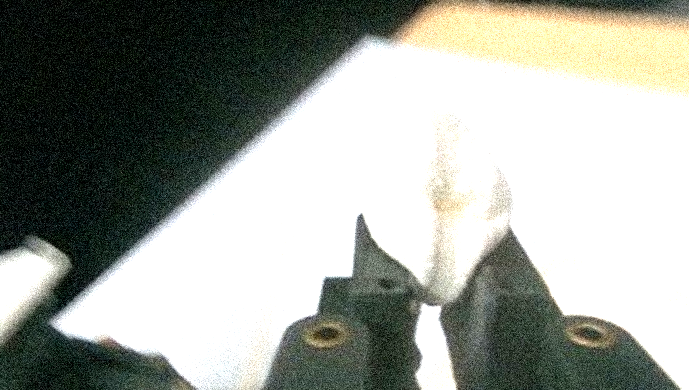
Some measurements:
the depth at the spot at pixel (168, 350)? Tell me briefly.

Roughly 39.6 centimeters from the viewpoint.

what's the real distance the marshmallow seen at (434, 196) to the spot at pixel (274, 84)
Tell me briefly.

approx 115.4 centimeters

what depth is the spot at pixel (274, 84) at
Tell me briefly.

120.5 centimeters, roughly.

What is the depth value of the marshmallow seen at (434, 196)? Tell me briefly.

It's roughly 8.7 centimeters from the lens.

